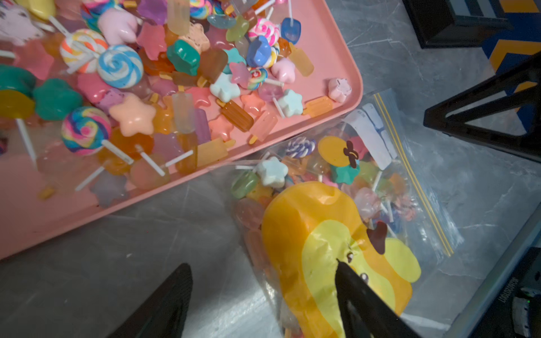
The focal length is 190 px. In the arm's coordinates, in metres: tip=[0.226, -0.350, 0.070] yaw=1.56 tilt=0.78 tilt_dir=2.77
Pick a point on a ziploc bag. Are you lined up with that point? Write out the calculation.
Ziploc bag: at (333, 191)
Spot straight below the gripper: (242, 254)
Offset right in the image ≈ 0.057 m
Offset up in the image ≈ 0.042 m
Image right, in the arm's axes = (cos(yaw), sin(yaw)) = (cos(1.56), sin(1.56)) = (0.011, 1.000)
Image up, in the arm's axes = (-sin(yaw), cos(yaw)) = (-1.000, 0.011)
Move = offset right * image right + offset up * image up = 0.057 * (0.011, 1.000) + 0.042 * (-1.000, 0.011) = (-0.041, 0.057) m
Target = tip + move = (0.226, -0.350) + (-0.041, 0.057) = (0.185, -0.293) m
Distance to move = sqrt((-0.041)^2 + 0.057^2) = 0.070 m
Lined up (within 0.02 m)? 0.070 >= 0.02, so no
